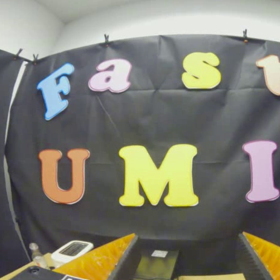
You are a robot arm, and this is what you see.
**Question:** Identify whichever of point column 270, row 248 and point column 147, row 72 lies farther from the camera.
**Answer:** point column 147, row 72

**Question:** How far back from the lens is point column 35, row 107?
**Answer:** approximately 1083 millimetres

**Question:** Need depth of point column 60, row 132 from the camera.
**Answer:** approximately 995 millimetres

**Question:** Report the point-to-point distance between point column 60, row 132 and point column 35, row 107.
**Answer:** approximately 319 millimetres

**Question:** How far does the camera sit from point column 150, row 49?
**Answer:** approximately 986 millimetres

**Question:** Distance of point column 71, row 150 from the lens?
**Answer:** approximately 952 millimetres

**Question:** Point column 134, row 24 to point column 270, row 248, how far?
**Answer:** approximately 1421 millimetres

**Question:** Estimate the true distance between point column 147, row 72 and point column 71, row 150.
**Answer:** approximately 588 millimetres

